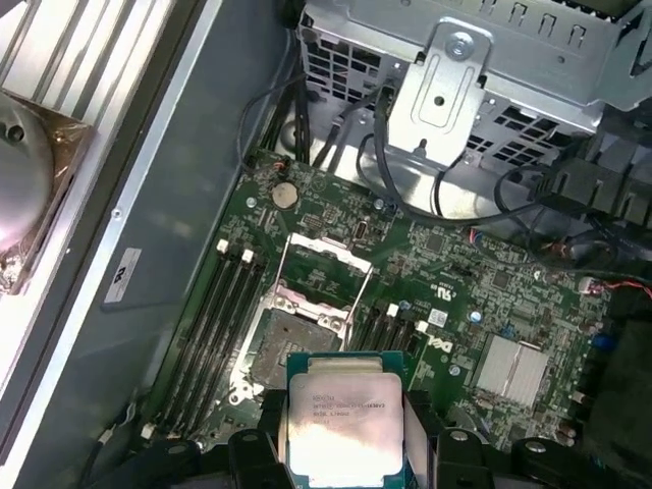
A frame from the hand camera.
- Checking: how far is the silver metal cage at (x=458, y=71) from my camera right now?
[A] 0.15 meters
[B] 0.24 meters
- B
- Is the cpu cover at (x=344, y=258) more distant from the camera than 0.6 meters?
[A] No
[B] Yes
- A
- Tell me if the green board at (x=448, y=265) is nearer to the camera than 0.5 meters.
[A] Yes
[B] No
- A
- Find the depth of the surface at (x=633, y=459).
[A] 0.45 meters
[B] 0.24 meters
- B
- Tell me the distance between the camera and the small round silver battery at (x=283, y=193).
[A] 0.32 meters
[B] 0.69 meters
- A
